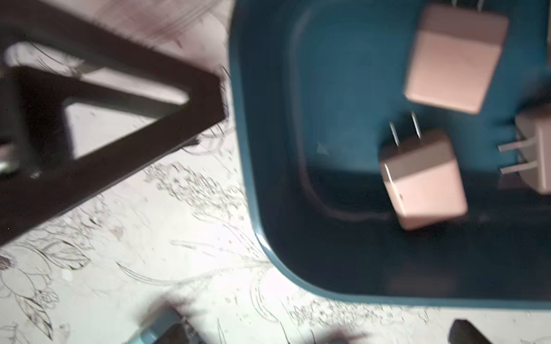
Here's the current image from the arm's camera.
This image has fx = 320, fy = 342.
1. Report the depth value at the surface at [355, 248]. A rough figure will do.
7 inches
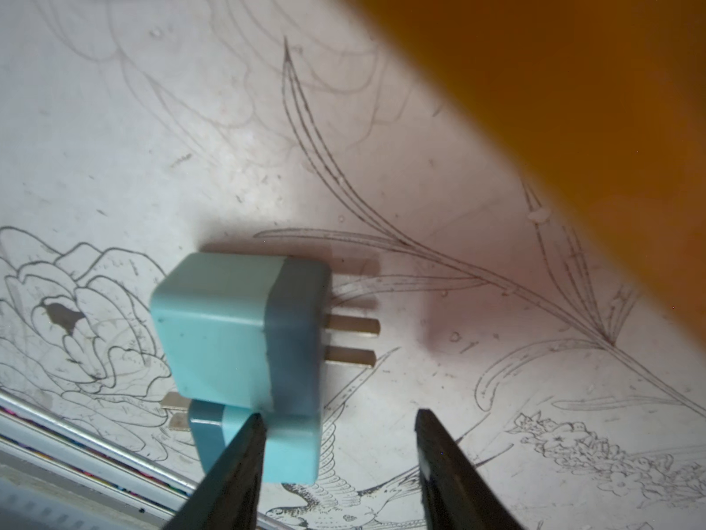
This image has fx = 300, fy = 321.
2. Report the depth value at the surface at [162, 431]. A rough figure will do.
6 inches
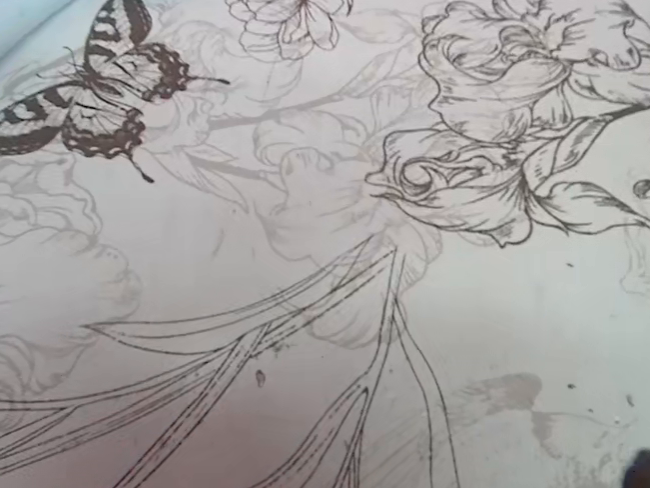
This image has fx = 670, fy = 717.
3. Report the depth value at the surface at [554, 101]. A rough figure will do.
9 inches
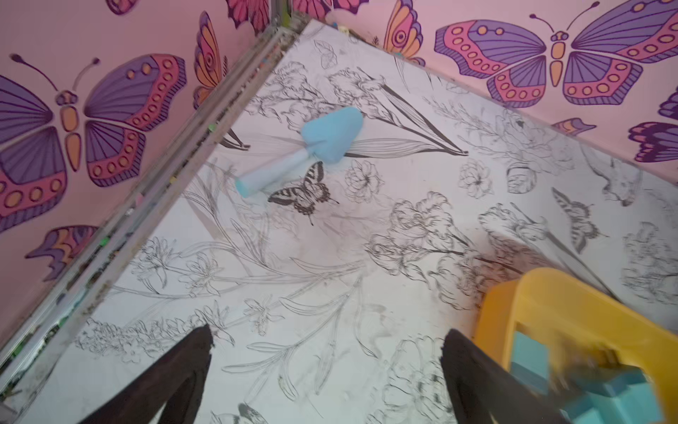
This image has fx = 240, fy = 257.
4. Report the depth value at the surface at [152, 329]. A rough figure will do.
10 inches
